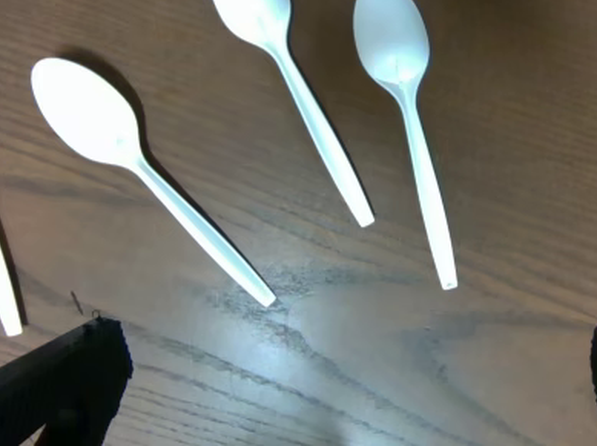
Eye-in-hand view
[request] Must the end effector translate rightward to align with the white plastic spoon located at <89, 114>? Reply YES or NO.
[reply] NO
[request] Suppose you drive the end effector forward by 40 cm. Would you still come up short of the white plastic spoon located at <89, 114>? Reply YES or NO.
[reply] NO
